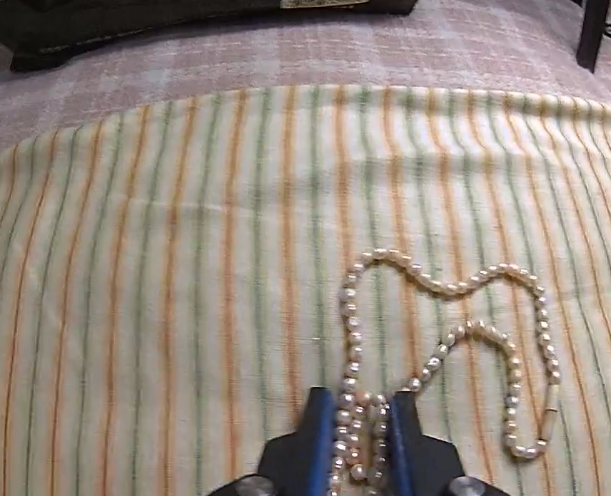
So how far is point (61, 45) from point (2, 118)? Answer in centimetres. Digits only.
4.8
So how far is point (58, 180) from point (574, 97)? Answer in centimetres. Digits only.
24.4
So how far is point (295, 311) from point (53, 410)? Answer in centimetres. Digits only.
8.1
